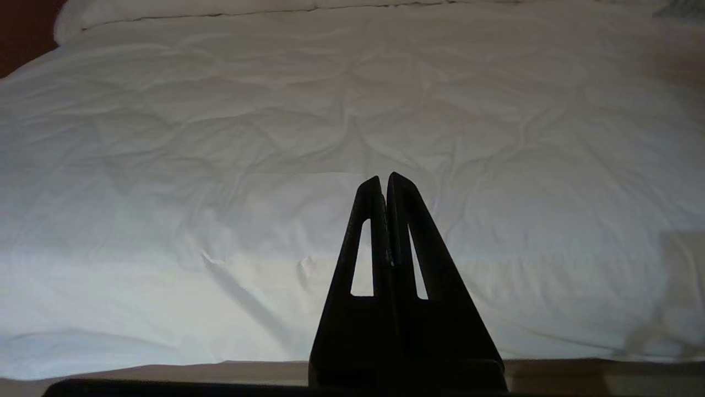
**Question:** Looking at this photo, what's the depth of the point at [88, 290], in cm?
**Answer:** Close to 49.5 cm.

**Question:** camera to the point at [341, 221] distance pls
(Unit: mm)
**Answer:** Looks like 458 mm.

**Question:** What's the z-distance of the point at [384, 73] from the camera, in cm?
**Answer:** It's 76.4 cm away.

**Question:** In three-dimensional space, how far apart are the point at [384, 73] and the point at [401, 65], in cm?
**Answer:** 5.8 cm or so.

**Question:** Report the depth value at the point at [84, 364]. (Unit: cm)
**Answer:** I'd say 57.4 cm.

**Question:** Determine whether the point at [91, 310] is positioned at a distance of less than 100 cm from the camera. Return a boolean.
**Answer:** true

